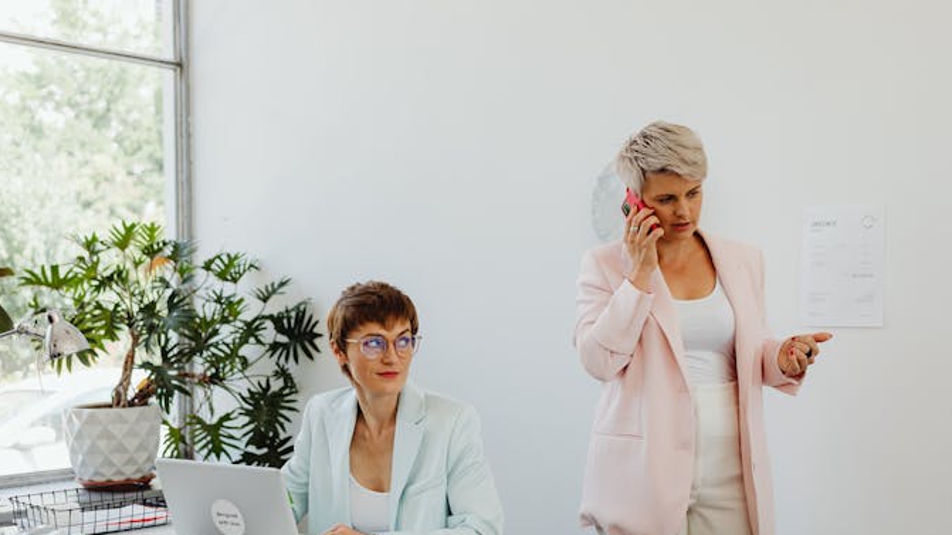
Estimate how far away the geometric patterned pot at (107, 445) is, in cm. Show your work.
Opposite edges: (66, 444), (160, 444)
Real span ≈ 34.0 cm
Apparent span = 160 - 66 = 94 px
Focal length ≈ 1130 px
Distance from the camera = focal length · real span / apparent span = 1130 · 34.0 / 94 = 408.7 cm
